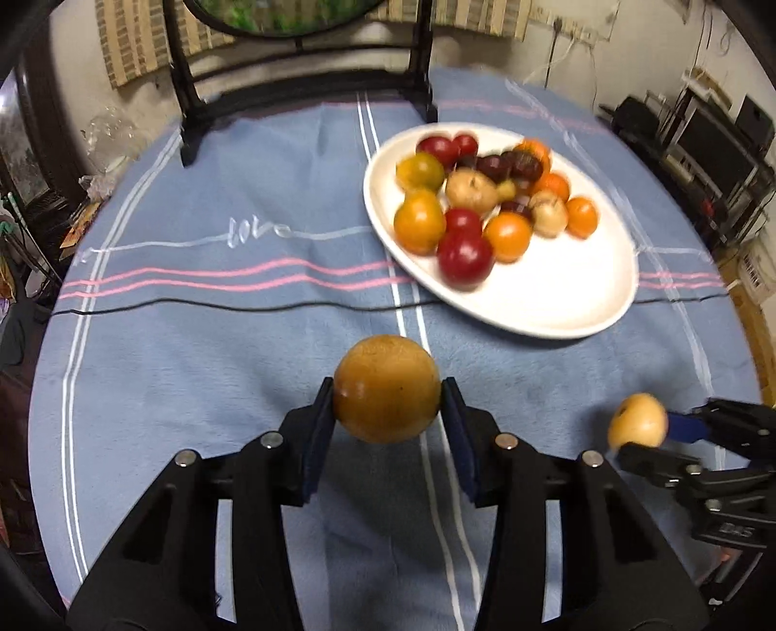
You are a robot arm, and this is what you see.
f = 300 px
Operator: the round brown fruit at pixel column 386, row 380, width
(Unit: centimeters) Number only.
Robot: 4.2
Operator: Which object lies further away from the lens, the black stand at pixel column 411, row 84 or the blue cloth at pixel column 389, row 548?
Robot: black stand
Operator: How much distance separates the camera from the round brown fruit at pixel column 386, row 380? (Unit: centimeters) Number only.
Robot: 10.5
